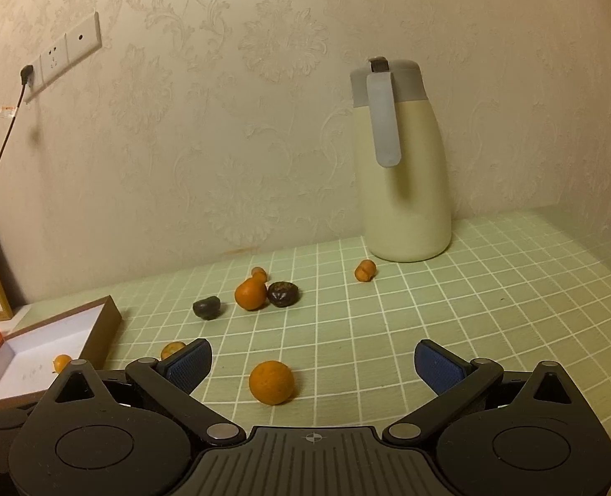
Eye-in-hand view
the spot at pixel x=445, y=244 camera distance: 40.0 cm
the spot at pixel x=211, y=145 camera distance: 48.1 cm
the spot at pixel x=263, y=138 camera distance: 47.5 cm
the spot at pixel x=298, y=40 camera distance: 40.6 cm
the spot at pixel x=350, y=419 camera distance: 21.7 cm
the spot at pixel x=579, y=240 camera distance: 33.9 cm
